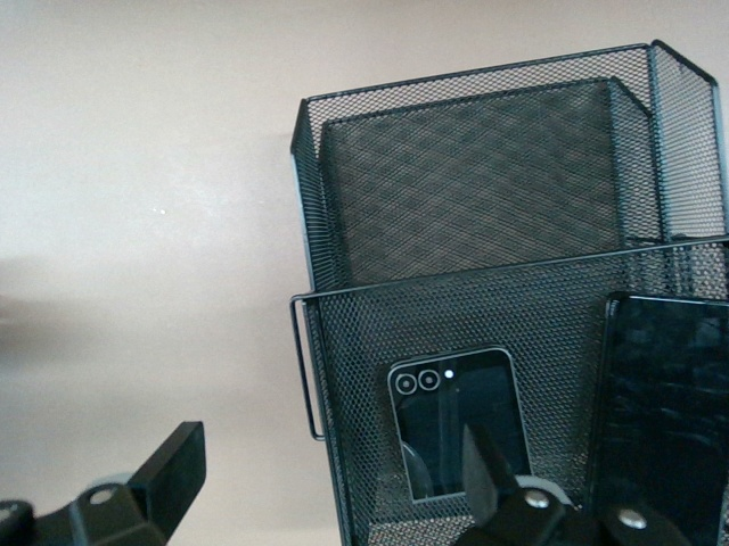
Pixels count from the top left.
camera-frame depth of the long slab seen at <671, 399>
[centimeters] Around 24.3 cm.
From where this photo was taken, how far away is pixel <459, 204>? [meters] Around 0.381 m.
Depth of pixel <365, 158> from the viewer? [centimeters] Around 38.4 cm.
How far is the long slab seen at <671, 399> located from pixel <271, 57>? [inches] Around 15.4 in.
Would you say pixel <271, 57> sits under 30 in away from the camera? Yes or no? Yes.
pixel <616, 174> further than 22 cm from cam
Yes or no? Yes.
